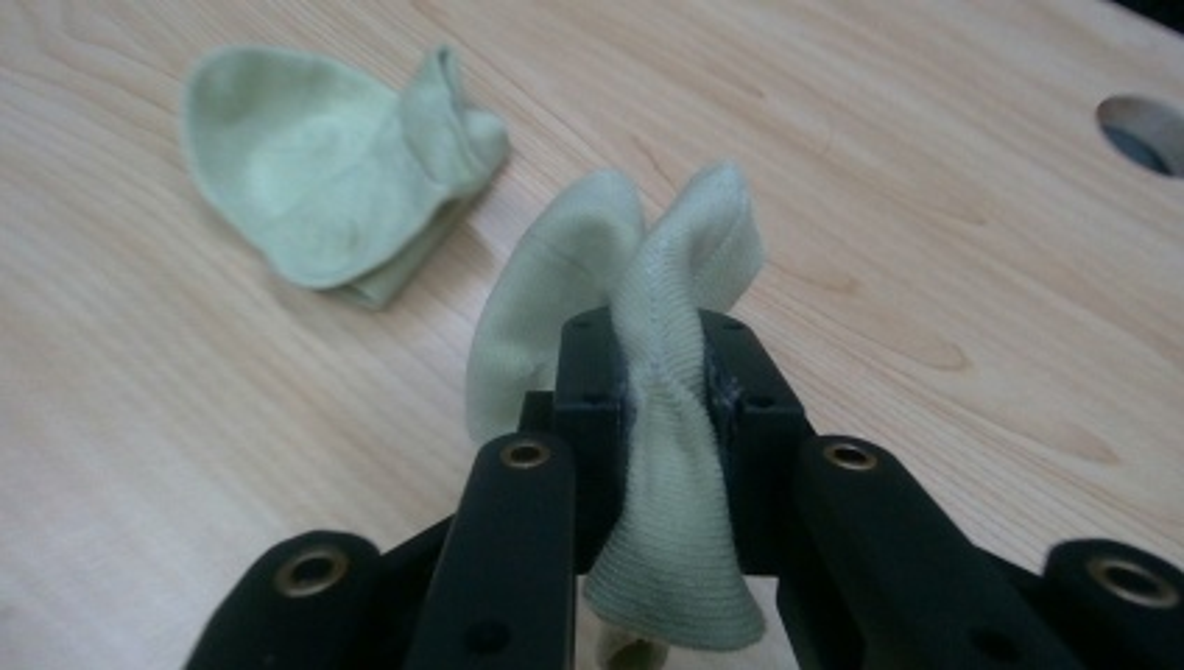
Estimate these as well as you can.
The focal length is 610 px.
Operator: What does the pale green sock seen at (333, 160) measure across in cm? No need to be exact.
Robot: about 9 cm
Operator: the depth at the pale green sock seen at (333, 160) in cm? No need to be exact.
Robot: about 21 cm
